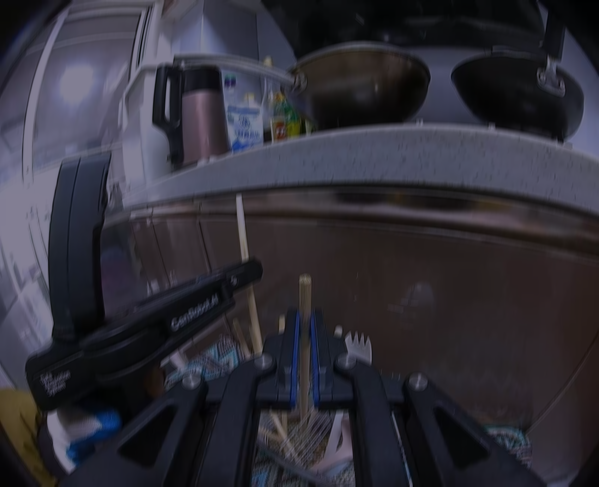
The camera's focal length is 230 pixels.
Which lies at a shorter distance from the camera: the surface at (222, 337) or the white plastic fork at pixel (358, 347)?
That would be the white plastic fork at pixel (358, 347).
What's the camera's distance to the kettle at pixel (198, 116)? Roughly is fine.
Somewhere near 38 centimeters.
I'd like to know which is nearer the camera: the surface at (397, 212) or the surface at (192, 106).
The surface at (397, 212), I think.
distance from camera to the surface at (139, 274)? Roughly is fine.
Close to 90 centimeters.
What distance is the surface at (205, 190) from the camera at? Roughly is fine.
Estimated at 29 centimeters.
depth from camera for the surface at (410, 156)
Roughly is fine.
That's 14 centimeters.
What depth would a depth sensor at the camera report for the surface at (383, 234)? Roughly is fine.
Approximately 18 centimeters.
